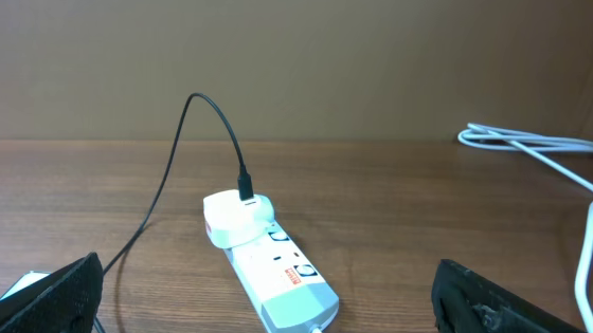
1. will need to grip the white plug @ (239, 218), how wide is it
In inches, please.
About 2.7 in.
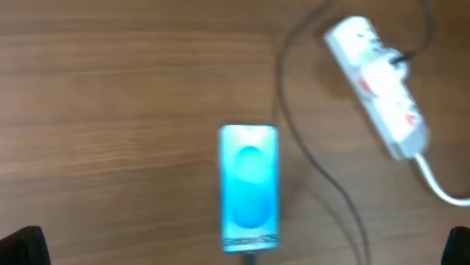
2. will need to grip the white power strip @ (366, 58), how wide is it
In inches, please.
About 2.7 in.
